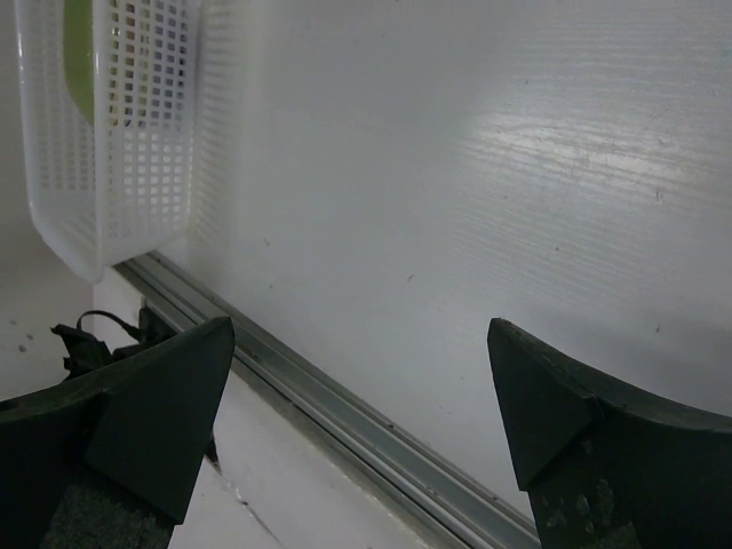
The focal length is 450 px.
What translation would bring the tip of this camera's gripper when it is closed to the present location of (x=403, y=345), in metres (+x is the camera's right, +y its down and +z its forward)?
(0.024, 0.032, 0.162)

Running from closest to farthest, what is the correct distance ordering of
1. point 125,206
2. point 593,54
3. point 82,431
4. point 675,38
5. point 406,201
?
1. point 82,431
2. point 675,38
3. point 593,54
4. point 406,201
5. point 125,206

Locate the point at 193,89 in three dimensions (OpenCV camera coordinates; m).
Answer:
(-0.185, -0.184, 0.452)

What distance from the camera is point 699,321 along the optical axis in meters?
0.195

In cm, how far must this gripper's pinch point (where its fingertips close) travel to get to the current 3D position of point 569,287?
13.4

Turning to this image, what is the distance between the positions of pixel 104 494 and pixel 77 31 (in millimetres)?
505

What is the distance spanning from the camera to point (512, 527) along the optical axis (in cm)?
27.3

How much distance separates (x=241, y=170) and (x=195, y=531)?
48.1 cm

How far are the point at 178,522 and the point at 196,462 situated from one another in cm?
1.4

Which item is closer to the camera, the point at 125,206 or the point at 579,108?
the point at 579,108

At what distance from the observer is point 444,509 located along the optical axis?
308 millimetres

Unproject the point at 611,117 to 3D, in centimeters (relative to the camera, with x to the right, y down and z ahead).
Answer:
(11.1, -7.3, 20.9)

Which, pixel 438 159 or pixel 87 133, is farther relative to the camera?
pixel 87 133

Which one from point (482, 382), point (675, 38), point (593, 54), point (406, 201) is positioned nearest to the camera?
point (675, 38)

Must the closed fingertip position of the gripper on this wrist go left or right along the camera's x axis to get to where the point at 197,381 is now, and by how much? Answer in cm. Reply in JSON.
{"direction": "left", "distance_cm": 4.2}

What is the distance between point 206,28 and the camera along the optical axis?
434mm

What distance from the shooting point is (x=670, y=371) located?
0.204m

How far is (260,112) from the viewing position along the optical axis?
1.280ft

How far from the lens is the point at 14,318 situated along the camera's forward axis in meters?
0.668

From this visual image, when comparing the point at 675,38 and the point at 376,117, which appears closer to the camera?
the point at 675,38

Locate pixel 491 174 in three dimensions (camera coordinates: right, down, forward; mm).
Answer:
(65, -55, 253)

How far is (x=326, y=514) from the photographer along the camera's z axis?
379mm

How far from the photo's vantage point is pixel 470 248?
0.876 ft

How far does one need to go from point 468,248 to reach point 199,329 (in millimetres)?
180

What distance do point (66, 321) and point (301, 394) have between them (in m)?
0.541

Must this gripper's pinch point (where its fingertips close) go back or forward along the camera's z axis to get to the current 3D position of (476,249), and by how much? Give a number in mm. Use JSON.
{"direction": "forward", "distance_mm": 116}

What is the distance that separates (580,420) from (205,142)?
1.510ft
